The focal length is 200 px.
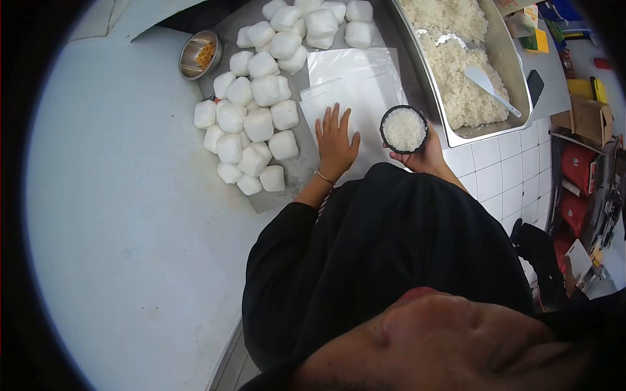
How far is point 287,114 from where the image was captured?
49.3cm

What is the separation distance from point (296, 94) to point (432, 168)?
40.3 centimetres

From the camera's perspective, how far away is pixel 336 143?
0.450 metres

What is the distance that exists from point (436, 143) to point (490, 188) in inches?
58.07

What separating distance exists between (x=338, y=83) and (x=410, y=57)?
0.730ft

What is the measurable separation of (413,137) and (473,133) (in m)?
0.194

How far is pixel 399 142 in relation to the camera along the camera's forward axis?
0.372 m

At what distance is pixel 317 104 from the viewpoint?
50.3 cm

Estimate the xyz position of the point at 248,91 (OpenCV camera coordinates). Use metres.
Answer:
(-0.231, -0.274, 0.449)

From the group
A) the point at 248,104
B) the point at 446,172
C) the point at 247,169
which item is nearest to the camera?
the point at 446,172

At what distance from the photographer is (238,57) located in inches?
17.02

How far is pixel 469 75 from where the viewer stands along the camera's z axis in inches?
14.55

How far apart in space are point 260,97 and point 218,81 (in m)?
0.179

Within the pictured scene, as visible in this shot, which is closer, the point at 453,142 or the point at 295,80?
the point at 453,142

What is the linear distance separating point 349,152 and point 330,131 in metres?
0.068

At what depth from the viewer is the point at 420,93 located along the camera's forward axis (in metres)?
0.468

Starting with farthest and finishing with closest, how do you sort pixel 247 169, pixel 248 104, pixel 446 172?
pixel 247 169 → pixel 248 104 → pixel 446 172

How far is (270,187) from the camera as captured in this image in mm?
589

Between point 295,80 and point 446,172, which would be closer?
point 446,172

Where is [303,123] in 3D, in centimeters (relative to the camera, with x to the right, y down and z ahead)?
(-9.2, -20.0, 54.1)

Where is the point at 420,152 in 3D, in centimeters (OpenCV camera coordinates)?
(17.6, -8.6, 38.1)

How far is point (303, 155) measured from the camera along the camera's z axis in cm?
57.8
